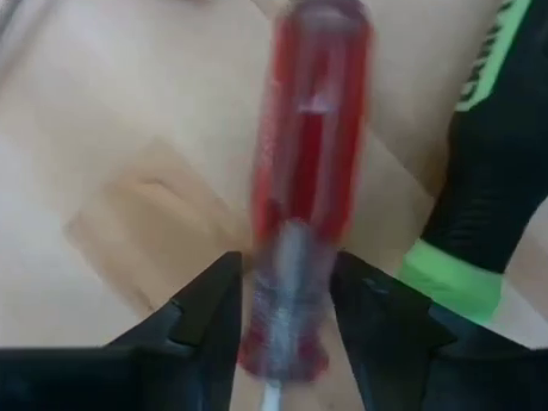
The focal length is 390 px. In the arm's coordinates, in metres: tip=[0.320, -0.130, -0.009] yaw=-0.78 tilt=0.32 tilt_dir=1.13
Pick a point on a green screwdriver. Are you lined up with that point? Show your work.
Green screwdriver: at (514, 137)
Where the gripper would land: (289, 267)
Gap right in the picture ≈ 0.048 m
Gap up in the picture ≈ 0.034 m
Picture right, in the arm's axes = (cos(yaw), sin(yaw)) = (cos(-0.78), sin(-0.78)) = (0.711, -0.703)
Picture up, in the arm's axes = (-sin(yaw), cos(yaw)) = (0.703, 0.711)
Move = gap right · picture right + gap up · picture up = 0.048 · (0.711, -0.703) + 0.034 · (0.703, 0.711) = (0.058, -0.010) m
Target = tip + move = (0.320, -0.130) + (0.058, -0.010) = (0.378, -0.140) m
Length of the move = √(0.058² + (-0.010)²) = 0.059 m
Lined up (within 0.02 m)? 0.059 ≥ 0.02, so no
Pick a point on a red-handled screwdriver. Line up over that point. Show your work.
Red-handled screwdriver: at (304, 161)
Where the gripper would land: (289, 267)
Gap right in the picture ≈ 0.004 m
Gap up in the picture ≈ 0.029 m
Picture right, in the arm's axes = (cos(yaw), sin(yaw)) = (cos(-0.78), sin(-0.78)) = (0.711, -0.703)
Picture up, in the arm's axes = (-sin(yaw), cos(yaw)) = (0.703, 0.711)
Move = gap right · picture right + gap up · picture up = 0.004 · (0.711, -0.703) + 0.029 · (0.703, 0.711) = (0.023, 0.018) m
Target = tip + move = (0.320, -0.130) + (0.023, 0.018) = (0.343, -0.112) m
Length of the move = √(0.023² + 0.018²) = 0.029 m
Already lined up (within 0.02 m)? 0.029 ≥ 0.02, so no
